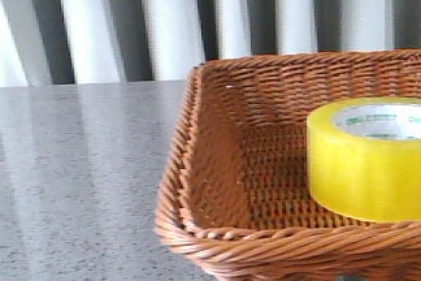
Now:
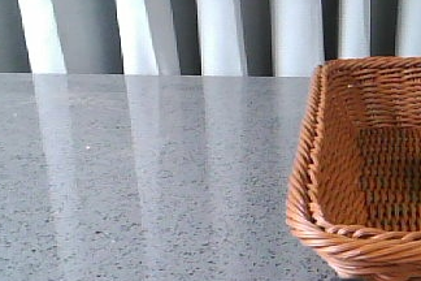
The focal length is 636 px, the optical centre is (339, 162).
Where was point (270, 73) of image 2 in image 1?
[150, 77]
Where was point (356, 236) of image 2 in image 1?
[227, 238]
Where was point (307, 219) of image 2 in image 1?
[176, 225]
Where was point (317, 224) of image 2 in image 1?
[187, 230]
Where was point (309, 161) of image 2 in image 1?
[181, 166]
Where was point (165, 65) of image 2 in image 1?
[34, 75]
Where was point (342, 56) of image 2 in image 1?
[222, 56]
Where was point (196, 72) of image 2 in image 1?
[69, 80]
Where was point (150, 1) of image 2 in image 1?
[9, 8]
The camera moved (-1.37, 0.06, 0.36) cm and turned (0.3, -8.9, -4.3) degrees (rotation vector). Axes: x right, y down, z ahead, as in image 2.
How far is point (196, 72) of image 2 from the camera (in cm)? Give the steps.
Match in image 1: (69, 80)
Lens distortion: small
Corrected for the turn = (69, 80) rotated by (-0.3, 8.9, 4.3) degrees = (186, 72)
Shift in x = 186 - 196 = -10 px
Pixels from centre = 186 - 339 = -153 px
Depth = (focal length × move right - pixels from centre × move ahead) / shift = (636 × (-1.37) - (-153) × 0.36) / (-10) = (-871.32 - (-55.08)) / (-10) = -816.24 / (-10) = 81.6 cm
